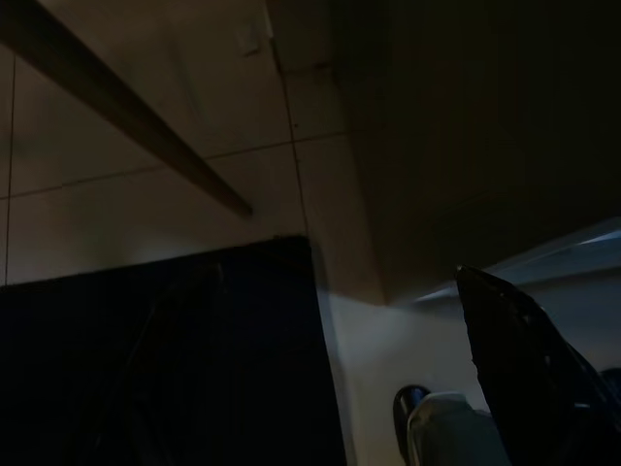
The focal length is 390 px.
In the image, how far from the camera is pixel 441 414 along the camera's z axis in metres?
0.355

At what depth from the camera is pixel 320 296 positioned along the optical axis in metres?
0.628

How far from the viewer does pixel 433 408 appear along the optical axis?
382 mm

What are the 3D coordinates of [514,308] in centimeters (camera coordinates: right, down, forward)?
(4.2, 1.5, 8.0)

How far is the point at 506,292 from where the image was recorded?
0.280 ft

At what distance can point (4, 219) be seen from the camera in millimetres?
738

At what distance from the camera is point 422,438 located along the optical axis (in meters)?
0.344

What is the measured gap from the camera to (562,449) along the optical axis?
6.7 cm

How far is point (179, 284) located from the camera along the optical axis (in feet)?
0.293

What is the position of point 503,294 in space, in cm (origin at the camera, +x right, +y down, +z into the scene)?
(4.2, 1.3, 8.4)

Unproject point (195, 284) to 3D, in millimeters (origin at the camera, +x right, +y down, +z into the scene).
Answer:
(-26, 12, 89)

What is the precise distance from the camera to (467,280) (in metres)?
0.103
